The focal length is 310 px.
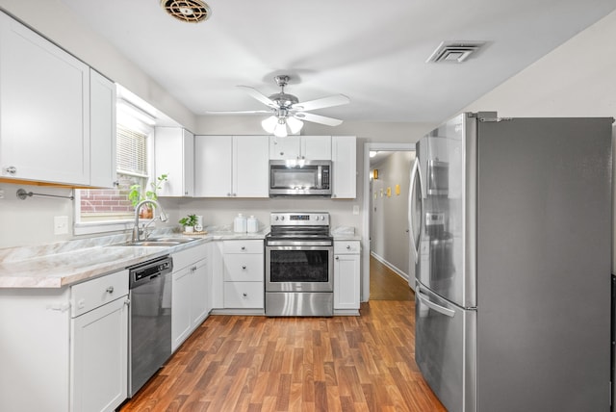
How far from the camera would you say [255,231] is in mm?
3980

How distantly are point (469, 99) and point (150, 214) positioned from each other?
3572mm

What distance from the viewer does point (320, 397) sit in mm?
2068

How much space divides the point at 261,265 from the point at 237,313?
64 centimetres

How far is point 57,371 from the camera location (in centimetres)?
148

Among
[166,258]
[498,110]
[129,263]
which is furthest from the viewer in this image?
[498,110]

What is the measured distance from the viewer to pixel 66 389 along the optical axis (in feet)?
4.88

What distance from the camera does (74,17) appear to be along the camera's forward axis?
1.89 m

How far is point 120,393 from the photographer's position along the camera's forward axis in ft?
6.14

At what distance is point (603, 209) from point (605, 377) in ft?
2.95

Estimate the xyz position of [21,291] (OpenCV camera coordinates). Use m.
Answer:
(-1.33, 0.40, 1.46)

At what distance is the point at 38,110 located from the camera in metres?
1.61

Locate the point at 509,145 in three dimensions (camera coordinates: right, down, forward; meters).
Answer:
(1.09, -0.33, 1.70)

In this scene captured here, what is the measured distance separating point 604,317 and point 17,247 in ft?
10.8

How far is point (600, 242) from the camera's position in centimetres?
169

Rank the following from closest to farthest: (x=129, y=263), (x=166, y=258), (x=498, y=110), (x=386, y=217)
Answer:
(x=129, y=263) → (x=166, y=258) → (x=498, y=110) → (x=386, y=217)

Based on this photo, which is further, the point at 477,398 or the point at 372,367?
the point at 372,367

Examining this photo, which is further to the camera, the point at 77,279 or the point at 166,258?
the point at 166,258

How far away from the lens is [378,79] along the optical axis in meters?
2.80

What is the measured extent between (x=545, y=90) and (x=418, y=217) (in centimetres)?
137

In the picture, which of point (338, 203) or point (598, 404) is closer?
point (598, 404)

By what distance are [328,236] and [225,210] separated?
1.42 meters

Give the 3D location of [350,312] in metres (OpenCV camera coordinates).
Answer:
(0.50, 1.23, 3.62)
